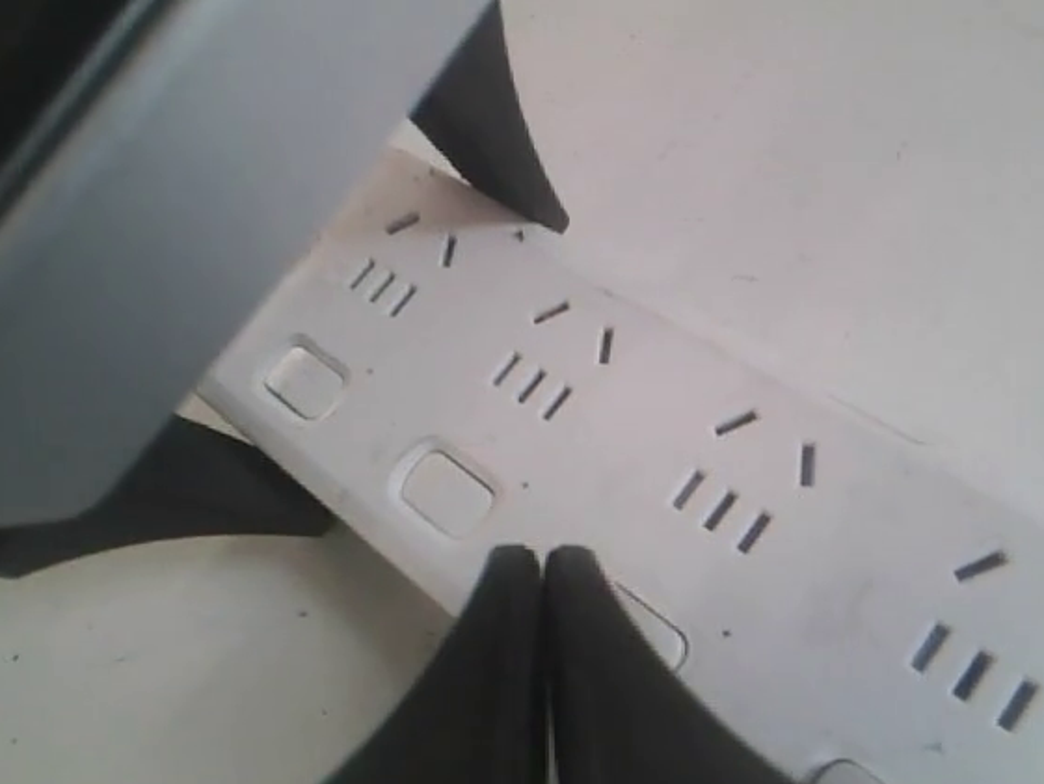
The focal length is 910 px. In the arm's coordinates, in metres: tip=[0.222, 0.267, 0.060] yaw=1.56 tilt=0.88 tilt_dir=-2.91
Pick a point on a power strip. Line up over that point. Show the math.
Power strip: at (650, 460)
Going straight down, the gripper lands at: (593, 713)
Gap right in the picture ~ 0.017 m
Gap up in the picture ~ 0.034 m
Picture right, in the arm's axes = (cos(yaw), sin(yaw)) = (cos(1.56), sin(1.56)) = (0.011, 1.000)
Picture up, in the arm's axes = (-sin(yaw), cos(yaw)) = (-1.000, 0.011)
Move = gap right * picture right + gap up * picture up = 0.017 * (0.011, 1.000) + 0.034 * (-1.000, 0.011) = (-0.034, 0.017) m
Target = tip + move = (0.222, 0.267) + (-0.034, 0.017) = (0.188, 0.284) m
Distance to move = sqrt((-0.034)**2 + 0.017**2) = 0.038 m
Lined up before moving (within 0.02 m)? 0.038 >= 0.02, so no
